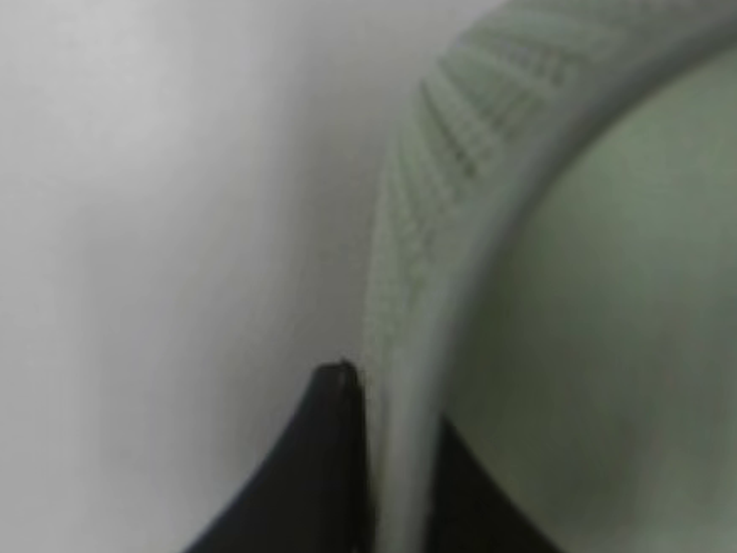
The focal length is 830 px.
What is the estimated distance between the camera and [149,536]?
8.96 inches

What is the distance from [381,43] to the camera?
0.195 metres

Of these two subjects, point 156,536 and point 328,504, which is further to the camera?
point 156,536

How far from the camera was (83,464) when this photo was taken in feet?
0.716

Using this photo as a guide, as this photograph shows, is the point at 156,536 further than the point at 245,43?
Yes

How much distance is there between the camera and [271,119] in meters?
0.197

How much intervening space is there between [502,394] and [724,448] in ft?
0.176

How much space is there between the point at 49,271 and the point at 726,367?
0.513ft

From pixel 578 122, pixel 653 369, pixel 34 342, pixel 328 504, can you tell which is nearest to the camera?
pixel 328 504

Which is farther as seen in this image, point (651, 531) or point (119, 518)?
point (119, 518)

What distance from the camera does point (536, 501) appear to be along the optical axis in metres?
0.188

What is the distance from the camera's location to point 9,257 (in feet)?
0.650

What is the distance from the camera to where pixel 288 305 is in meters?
0.213

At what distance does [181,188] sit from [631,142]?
0.103 meters

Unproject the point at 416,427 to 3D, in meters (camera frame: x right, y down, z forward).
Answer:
(0.006, 0.018, 0.100)

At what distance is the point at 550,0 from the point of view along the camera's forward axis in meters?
0.187

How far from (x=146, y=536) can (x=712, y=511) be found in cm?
14.1

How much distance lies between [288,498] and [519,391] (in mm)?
102

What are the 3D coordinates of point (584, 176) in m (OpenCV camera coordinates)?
(0.043, -0.020, 0.166)

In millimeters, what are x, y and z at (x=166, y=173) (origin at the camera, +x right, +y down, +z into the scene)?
(-49, -25, 198)

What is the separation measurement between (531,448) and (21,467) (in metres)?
0.128

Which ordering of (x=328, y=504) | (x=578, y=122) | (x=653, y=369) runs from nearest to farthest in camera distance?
(x=328, y=504)
(x=578, y=122)
(x=653, y=369)

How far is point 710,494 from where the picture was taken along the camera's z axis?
195 mm
